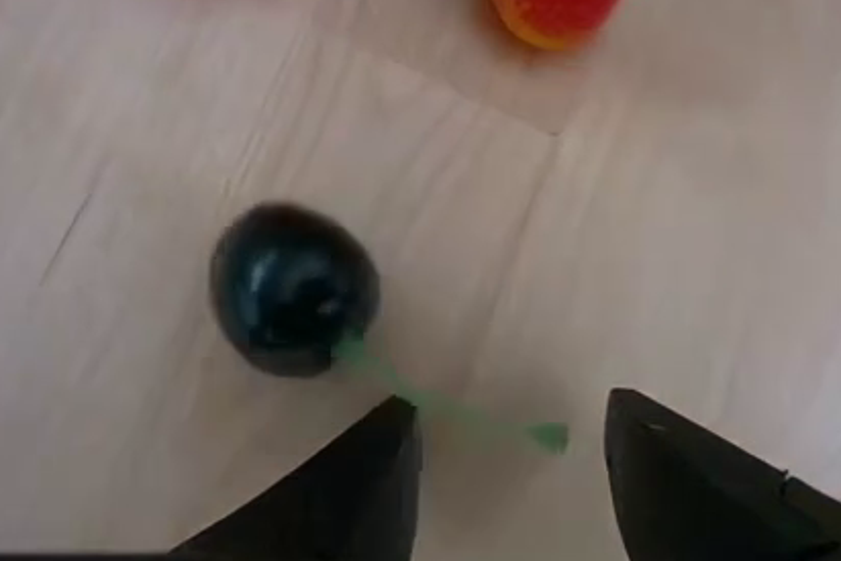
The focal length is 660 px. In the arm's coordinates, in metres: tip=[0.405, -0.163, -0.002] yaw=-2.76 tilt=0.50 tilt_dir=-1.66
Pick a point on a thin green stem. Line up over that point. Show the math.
Thin green stem: pixel (470, 419)
Where the gripper would land: (495, 421)
Gap right in the picture: about -0.004 m
Gap up in the picture: about 0.001 m
Picture right, in the arm's axes = (cos(yaw), sin(yaw)) = (cos(-2.76), sin(-2.76)) = (-0.928, -0.372)
Picture up, in the arm's axes = (-sin(yaw), cos(yaw)) = (0.372, -0.928)
Move = gap right * picture right + gap up * picture up = -0.004 * (-0.928, -0.372) + 0.001 * (0.372, -0.928) = (0.004, 0.001) m
New position = tip + move = (0.405, -0.163) + (0.004, 0.001) = (0.409, -0.162) m
Length of the move = sqrt(0.004^2 + 0.001^2) = 0.004 m
Lined up to begin with (within 0.02 m)? 0.004 < 0.02, so yes
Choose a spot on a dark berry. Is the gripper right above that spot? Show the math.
Dark berry: pixel (294, 290)
Where the gripper would land: (495, 421)
Gap right in the picture: about -0.033 m
Gap up in the picture: about 0.021 m
Picture right, in the arm's axes = (cos(yaw), sin(yaw)) = (cos(-2.76), sin(-2.76)) = (-0.928, -0.372)
Picture up, in the arm's axes = (-sin(yaw), cos(yaw)) = (0.372, -0.928)
Move = gap right * picture right + gap up * picture up = -0.033 * (-0.928, -0.372) + 0.021 * (0.372, -0.928) = (0.038, -0.007) m
New position = tip + move = (0.405, -0.163) + (0.038, -0.007) = (0.443, -0.170) m
Length of the move = sqrt(0.038^2 + (-0.007)^2) = 0.039 m
Lined up (within 0.02 m)? 0.039 >= 0.02, so no
